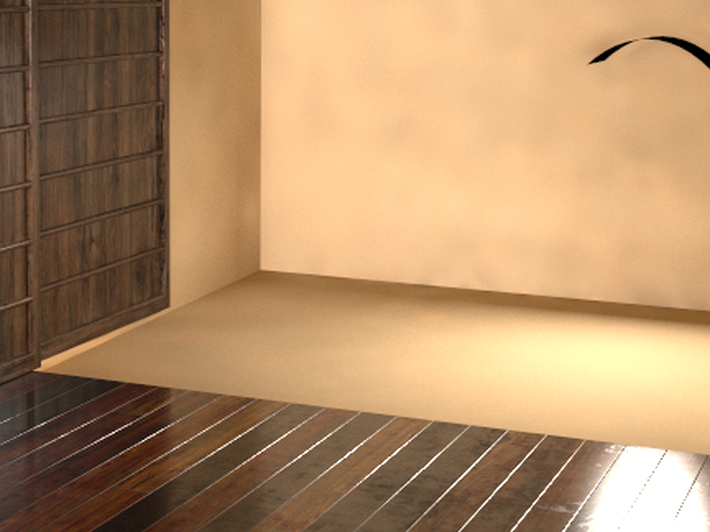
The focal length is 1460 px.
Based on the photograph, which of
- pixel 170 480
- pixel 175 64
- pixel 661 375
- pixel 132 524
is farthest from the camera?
pixel 175 64

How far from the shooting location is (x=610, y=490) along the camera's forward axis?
12.7 feet

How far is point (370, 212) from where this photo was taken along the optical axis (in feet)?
21.0

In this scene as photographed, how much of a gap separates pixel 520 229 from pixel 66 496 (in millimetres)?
2819

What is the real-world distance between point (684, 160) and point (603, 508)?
2.43 m

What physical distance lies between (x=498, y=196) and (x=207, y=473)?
2.53 metres

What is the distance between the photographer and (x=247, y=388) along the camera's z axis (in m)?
4.95

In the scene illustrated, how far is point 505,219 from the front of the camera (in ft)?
20.3

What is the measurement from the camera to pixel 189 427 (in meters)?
4.39

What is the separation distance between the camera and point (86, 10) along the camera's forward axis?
516 cm

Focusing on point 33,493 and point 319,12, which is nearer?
point 33,493

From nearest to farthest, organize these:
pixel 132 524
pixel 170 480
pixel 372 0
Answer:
pixel 132 524, pixel 170 480, pixel 372 0

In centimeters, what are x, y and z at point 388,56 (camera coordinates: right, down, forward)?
(14, -90, 625)

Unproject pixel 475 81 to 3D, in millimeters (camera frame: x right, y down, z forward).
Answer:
(511, -781, 6113)

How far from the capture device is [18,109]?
15.7 feet

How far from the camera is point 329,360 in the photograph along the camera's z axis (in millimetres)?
5262

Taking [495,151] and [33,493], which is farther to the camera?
[495,151]

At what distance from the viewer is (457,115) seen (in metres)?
6.17

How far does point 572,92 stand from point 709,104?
1.85 feet

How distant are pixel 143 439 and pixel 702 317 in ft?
8.25

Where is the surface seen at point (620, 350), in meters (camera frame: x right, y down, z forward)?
(0.97, 0.31, 5.36)

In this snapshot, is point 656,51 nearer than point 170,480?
No

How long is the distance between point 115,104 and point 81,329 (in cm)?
83
